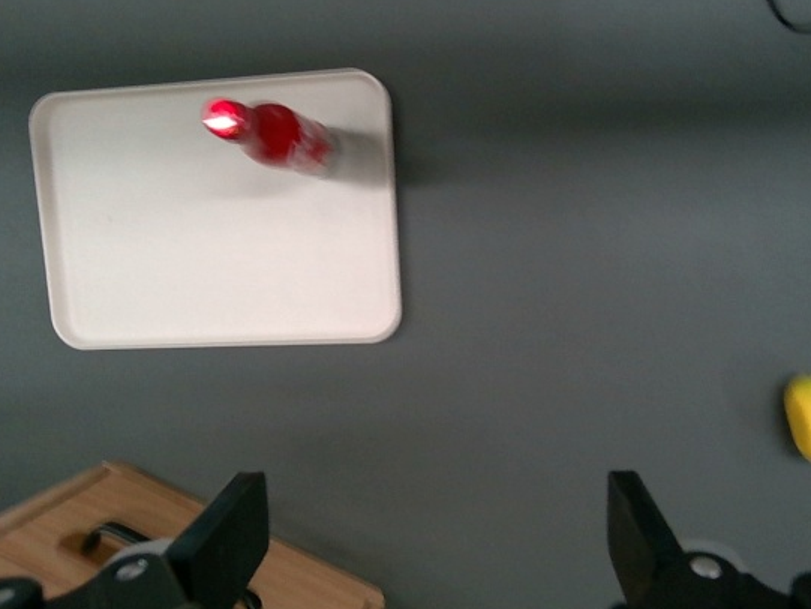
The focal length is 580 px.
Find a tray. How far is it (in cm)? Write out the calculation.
Pixel: (177, 255)
Edges: (41, 222), (396, 204)
Apparent span = √((396 − 41)² + (222 − 204)²) = 355 px
Real span ≈ 38.2 cm
Depth = focal length × real span / apparent span = 580 × 38.2 / 355 = 62.4 cm
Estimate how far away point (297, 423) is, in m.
0.604
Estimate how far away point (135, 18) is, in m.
0.578
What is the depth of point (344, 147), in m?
0.573
